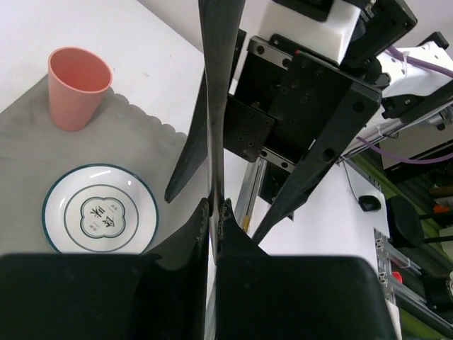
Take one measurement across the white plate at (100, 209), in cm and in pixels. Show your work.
Physical size ≈ 17.6 cm
Edges: (42, 208), (156, 209)
Apparent size = √((156 - 42)² + (209 - 208)²) = 114 px
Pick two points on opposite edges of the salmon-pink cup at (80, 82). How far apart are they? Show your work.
Physical size ≈ 13.7 cm
Edges: (80, 48), (80, 129)
Apparent size = 129 - 48 = 81 px
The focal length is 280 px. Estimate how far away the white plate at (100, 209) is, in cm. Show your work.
Distance = focal length × physical size / apparent size = 280 × 17.6 / 114 = 43.2 cm
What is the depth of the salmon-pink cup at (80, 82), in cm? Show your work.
Distance = focal length × physical size / apparent size = 280 × 13.7 / 81 = 47.4 cm
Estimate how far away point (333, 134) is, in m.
0.179
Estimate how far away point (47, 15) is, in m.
0.576
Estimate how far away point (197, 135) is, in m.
0.192
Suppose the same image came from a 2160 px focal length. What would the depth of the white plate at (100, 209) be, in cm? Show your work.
Distance = focal length × physical size / apparent size = 2160 × 17.6 / 114 = 333.5 cm
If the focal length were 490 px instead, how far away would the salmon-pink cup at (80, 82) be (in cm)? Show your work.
Distance = focal length × physical size / apparent size = 490 × 13.7 / 81 = 82.9 cm
